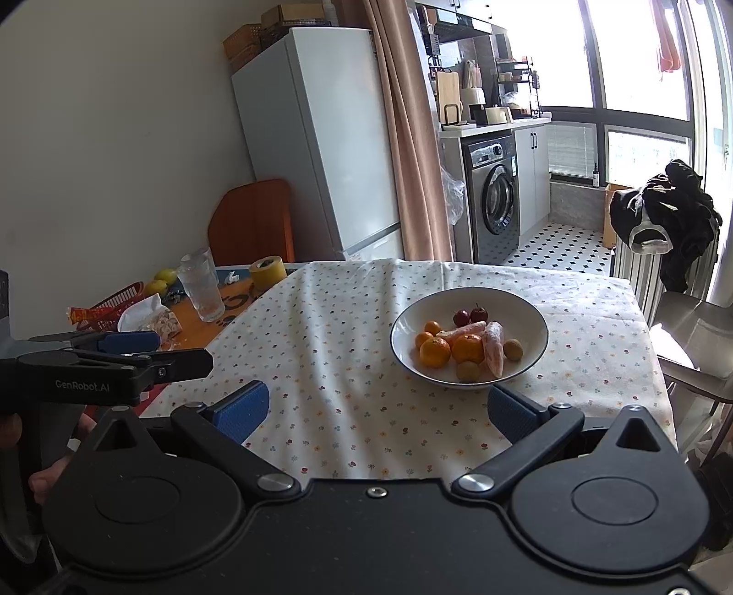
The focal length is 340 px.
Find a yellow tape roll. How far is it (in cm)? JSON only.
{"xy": [268, 273], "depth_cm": 72.5}
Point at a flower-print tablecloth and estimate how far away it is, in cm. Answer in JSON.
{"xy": [330, 348], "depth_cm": 51.0}
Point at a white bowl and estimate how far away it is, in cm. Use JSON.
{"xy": [527, 316], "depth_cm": 43.8}
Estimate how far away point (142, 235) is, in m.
1.152
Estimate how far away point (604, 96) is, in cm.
181.1
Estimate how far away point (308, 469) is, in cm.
33.1
